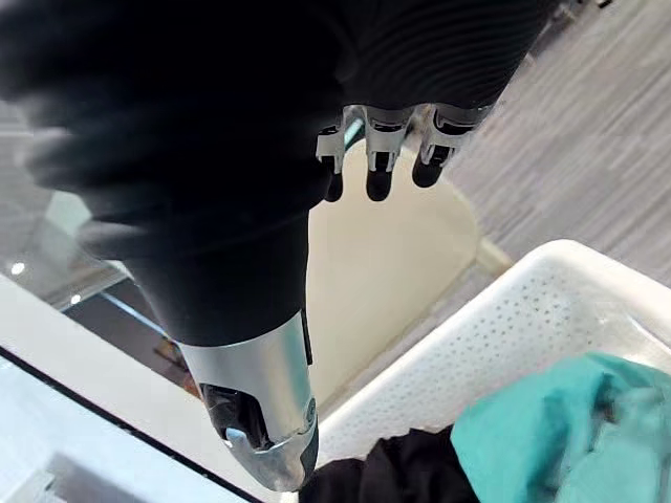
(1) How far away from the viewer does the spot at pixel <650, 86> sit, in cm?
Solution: 113.8
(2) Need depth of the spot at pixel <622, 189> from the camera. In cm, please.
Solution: 97.6
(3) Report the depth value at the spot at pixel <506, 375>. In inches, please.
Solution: 11.3
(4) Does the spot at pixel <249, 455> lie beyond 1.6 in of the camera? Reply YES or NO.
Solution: YES
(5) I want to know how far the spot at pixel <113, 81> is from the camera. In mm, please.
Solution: 37
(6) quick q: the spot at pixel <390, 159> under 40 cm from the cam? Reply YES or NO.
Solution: YES
